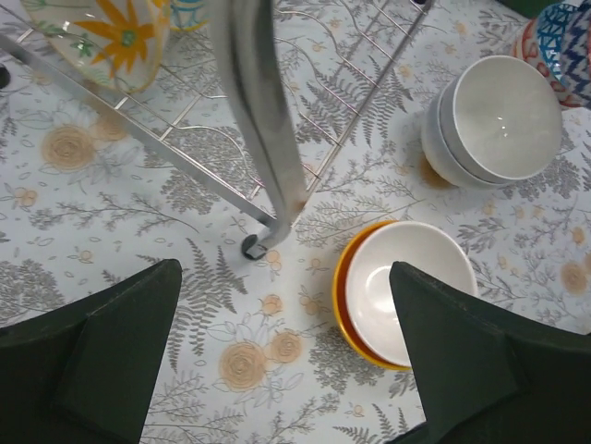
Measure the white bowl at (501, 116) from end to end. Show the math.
Actual span ≈ 11.5 cm
Endpoints: (467, 69), (537, 173)
Apparent span = √((537 − 467)² + (173 − 69)²) = 125 px
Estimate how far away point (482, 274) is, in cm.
39.6
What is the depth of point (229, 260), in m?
0.325
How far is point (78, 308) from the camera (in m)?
0.092
